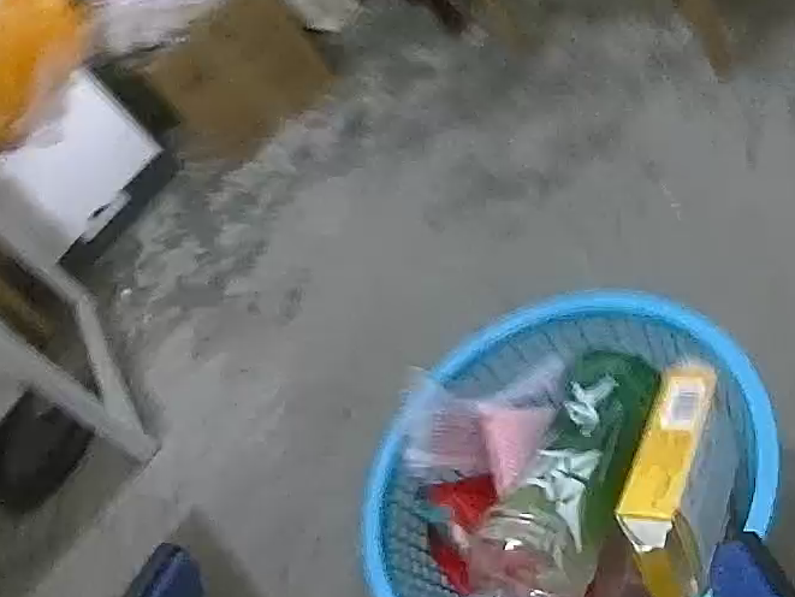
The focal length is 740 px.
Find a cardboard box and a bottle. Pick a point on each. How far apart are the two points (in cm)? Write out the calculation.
Cardboard box: pixel (249, 65), depth: about 128.5 cm
Bottle: pixel (535, 549), depth: about 37.2 cm
Offset in the image plane: about 77.4 cm
Depth offset = 128.5 - 37.2 = 91.3 cm
Distance = sqrt(offset in the image plane^2 + depth offset^2) = sqrt(77.4^2 + 91.3^2) = 119.7 cm
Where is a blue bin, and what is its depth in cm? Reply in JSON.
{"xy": [650, 326], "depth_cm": 43.5}
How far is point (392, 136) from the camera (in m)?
1.141
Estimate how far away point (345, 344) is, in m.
0.908
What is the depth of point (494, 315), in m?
0.805
